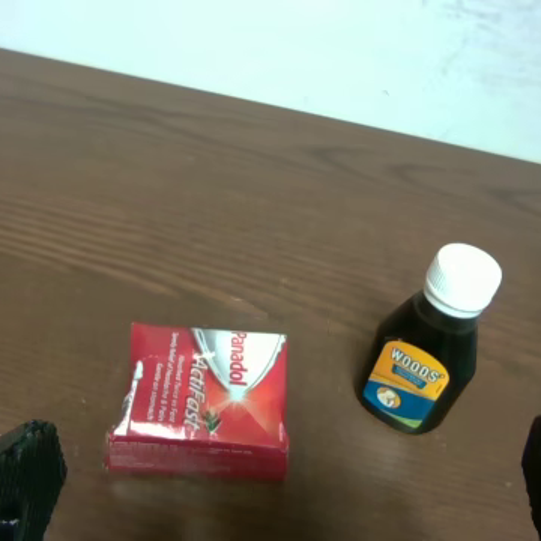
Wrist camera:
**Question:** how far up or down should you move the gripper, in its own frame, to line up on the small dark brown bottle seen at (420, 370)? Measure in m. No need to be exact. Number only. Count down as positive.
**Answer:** 0.08

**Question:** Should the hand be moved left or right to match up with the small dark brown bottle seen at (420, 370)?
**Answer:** right

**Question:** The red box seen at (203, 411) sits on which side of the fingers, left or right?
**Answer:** left

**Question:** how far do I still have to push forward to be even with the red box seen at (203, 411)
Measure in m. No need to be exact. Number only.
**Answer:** 0.11

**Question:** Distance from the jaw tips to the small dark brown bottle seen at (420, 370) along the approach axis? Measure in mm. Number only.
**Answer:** 127

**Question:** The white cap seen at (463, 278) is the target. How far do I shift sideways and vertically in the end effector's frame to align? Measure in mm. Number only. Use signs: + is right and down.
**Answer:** (81, 25)

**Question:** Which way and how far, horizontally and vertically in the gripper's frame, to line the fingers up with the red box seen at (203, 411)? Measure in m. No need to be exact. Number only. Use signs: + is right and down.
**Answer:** (-0.04, 0.09)

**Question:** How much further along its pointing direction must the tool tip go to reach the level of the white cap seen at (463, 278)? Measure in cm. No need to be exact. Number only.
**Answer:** 12

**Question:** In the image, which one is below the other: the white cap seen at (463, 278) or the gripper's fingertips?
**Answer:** the gripper's fingertips

